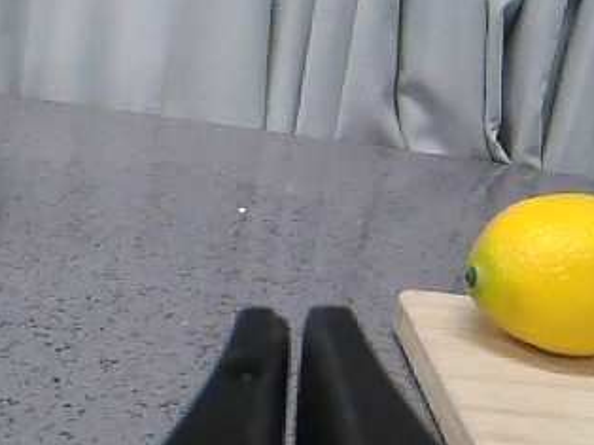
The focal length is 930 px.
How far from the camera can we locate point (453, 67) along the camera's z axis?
2.412 ft

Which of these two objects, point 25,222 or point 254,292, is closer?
point 254,292

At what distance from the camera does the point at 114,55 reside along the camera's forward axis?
2.406 ft

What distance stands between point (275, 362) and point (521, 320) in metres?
0.291

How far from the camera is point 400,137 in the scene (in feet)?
2.516

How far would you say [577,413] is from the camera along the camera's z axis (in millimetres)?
356

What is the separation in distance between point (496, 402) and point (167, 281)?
17.1cm

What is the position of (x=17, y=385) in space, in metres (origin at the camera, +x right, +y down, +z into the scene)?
(-0.101, 0.058, 0.350)

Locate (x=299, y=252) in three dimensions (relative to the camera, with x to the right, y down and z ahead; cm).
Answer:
(0.2, 1.6, 51.1)

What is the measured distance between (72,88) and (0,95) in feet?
0.180

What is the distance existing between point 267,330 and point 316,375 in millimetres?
11

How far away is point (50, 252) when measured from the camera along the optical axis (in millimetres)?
463

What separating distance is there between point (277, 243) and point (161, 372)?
0.524 ft

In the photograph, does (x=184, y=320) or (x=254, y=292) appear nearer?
(x=184, y=320)

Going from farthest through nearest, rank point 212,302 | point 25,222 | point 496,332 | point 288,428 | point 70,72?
point 70,72
point 25,222
point 212,302
point 496,332
point 288,428

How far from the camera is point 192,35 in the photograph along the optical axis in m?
0.722

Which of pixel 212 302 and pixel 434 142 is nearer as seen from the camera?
pixel 212 302

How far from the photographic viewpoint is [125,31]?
2.385ft

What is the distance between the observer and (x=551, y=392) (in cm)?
36.8

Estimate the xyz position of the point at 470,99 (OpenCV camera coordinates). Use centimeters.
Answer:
(14.0, -9.9, 74.6)

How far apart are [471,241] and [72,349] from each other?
0.280 m

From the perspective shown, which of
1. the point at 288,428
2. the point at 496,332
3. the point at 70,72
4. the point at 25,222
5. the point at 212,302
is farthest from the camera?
the point at 70,72

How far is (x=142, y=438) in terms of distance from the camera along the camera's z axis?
1.091 ft
